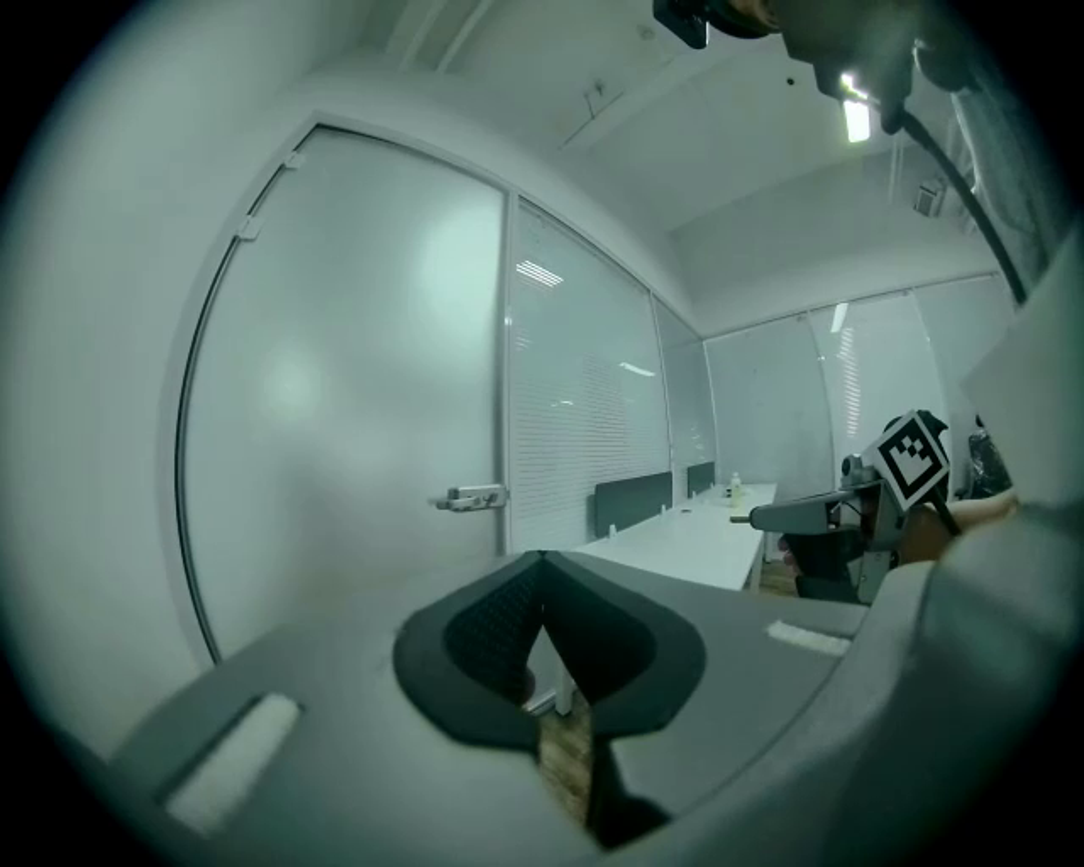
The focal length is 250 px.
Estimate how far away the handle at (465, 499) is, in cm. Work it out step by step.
Real size ~ 22.9 cm
Opposite edges: (429, 502), (507, 496)
Size in the image = sqrt((507 - 429)**2 + (502 - 496)**2) = 78 px
Distance from the camera = focal length * real size / size in the image = 250 * 22.9 / 78 = 73.4 cm
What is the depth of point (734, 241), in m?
1.97
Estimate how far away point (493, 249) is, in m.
0.85
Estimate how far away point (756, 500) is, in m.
1.36
